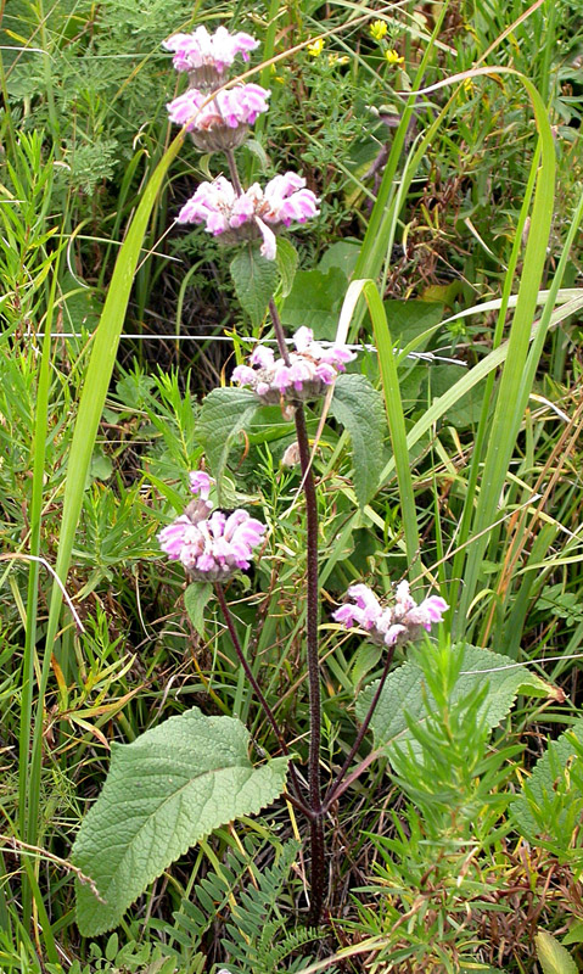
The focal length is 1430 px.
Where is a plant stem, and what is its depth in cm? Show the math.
Location: (313, 649)
Edge pixels: (274, 303), (318, 922)
Apparent size = √((318 - 274)² + (922 - 303)²) = 621 px
True size ≈ 34.7 cm
Depth = focal length · true size / apparent size = 1430 · 34.7 / 621 = 79.9 cm
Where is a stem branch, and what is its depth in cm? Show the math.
Location: (256, 684)
Edge pixels: (214, 585), (304, 806)
Apparent size = √((304 - 214)² + (806 - 585)²) = 239 px
True size ≈ 13.3 cm
Depth = focal length · true size / apparent size = 1430 · 13.3 / 239 = 79.6 cm
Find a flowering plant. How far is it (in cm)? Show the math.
Location: (241, 532)
Edge pixels: (253, 39), (314, 922)
Apparent size = √((314 - 253)² + (922 - 39)²) = 885 px
True size ≈ 47.0 cm
Depth = focal length · true size / apparent size = 1430 · 47.0 / 885 = 75.9 cm
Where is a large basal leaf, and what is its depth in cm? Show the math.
Location: (164, 807)
Edge pixels: (77, 919), (242, 725)
Apparent size = √((242 - 77)² + (919 - 725)²) = 255 px
True size ≈ 13.7 cm
Depth = focal length · true size / apparent size = 1430 · 13.7 / 255 = 76.8 cm
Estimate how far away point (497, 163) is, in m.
1.098
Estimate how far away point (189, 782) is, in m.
0.784
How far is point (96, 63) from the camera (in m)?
1.143
